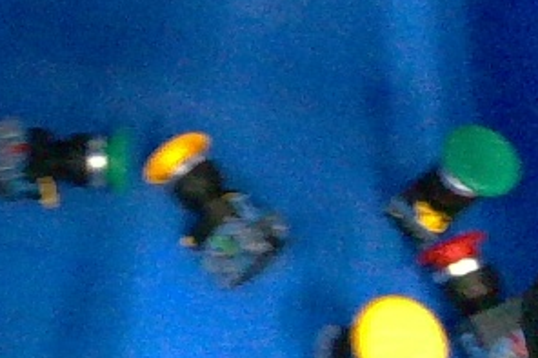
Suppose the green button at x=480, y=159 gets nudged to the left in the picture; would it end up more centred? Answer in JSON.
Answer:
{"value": "yes"}
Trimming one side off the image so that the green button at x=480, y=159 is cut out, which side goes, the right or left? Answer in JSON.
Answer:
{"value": "right"}
